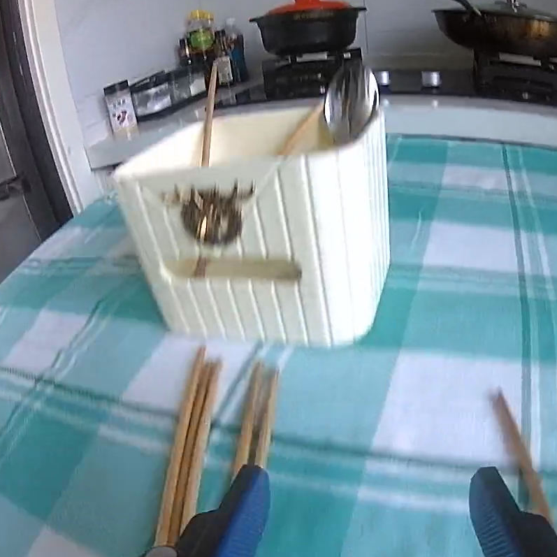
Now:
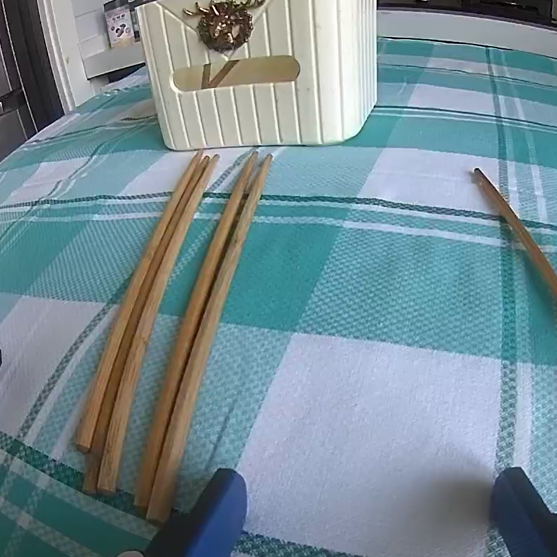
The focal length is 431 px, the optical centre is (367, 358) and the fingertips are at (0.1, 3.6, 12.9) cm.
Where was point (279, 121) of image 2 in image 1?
[284, 322]
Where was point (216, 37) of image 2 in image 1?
[204, 232]
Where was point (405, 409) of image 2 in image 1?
out of view
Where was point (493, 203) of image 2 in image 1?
[513, 445]
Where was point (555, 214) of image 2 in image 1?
out of view
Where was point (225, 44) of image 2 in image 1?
[214, 238]
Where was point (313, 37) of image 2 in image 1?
[314, 236]
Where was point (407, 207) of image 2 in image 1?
[422, 464]
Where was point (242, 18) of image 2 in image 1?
[230, 213]
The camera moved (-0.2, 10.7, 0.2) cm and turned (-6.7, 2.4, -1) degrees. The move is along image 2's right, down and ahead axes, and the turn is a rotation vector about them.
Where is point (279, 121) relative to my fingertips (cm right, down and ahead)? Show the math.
In image 1: (284, 322)
Lens distortion: too large to triangulate
Depth by eye ≈ 25.6 cm
Right of the camera ≈ -5.9 cm
Down from the camera ≈ -16.1 cm
From the fingertips = (right, down, depth) - fingertips = (-5.9, -16.1, 25.6) - (0.1, 3.6, 12.9) = (-6.0, -19.7, 12.7) cm
Between the fingers? no
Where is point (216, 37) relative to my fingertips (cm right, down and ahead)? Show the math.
In image 1: (204, 232)
Lens distortion: too large to triangulate
Depth by eye ≈ 20.4 cm
Right of the camera ≈ -9.5 cm
Down from the camera ≈ -20.4 cm
From the fingertips = (right, down, depth) - fingertips = (-9.5, -20.4, 20.4) - (0.1, 3.6, 12.9) = (-9.6, -24.0, 7.5) cm
Between the fingers? no
